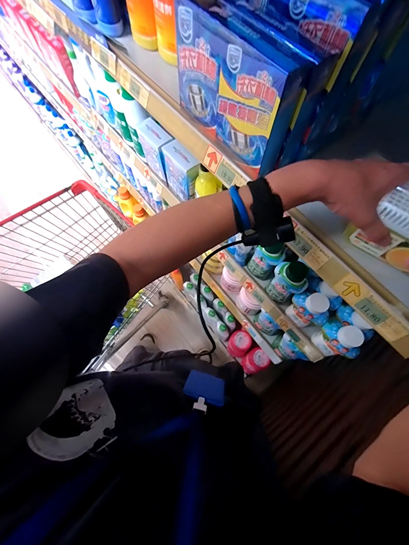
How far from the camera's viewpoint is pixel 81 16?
22.56 inches

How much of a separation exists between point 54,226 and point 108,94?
0.472 m

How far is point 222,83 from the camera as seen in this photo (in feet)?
1.172

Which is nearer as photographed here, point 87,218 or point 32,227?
point 32,227

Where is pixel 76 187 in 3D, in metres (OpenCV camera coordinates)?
(-0.435, -0.292, 0.845)

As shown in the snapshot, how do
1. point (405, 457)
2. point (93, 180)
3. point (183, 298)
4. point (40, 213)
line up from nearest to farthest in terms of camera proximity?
point (405, 457) → point (40, 213) → point (183, 298) → point (93, 180)

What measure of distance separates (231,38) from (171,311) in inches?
49.74

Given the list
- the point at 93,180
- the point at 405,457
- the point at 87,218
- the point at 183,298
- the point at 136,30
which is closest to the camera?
the point at 405,457

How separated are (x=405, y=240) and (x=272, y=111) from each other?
23.6cm

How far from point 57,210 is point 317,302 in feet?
2.846

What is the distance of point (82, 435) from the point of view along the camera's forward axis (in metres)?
0.224

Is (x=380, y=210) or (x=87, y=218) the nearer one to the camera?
(x=380, y=210)

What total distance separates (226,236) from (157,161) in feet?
1.710

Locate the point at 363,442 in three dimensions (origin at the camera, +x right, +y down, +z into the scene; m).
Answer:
(0.216, 0.231, 0.336)

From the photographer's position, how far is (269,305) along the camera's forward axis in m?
0.679

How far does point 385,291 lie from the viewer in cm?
34.8

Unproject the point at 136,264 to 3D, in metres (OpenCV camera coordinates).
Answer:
(-0.082, -0.010, 0.300)

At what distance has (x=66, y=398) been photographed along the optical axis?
224mm

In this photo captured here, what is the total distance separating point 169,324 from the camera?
144.6 centimetres

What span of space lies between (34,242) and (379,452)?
1059mm

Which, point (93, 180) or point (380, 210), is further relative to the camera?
point (93, 180)

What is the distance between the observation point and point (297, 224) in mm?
400
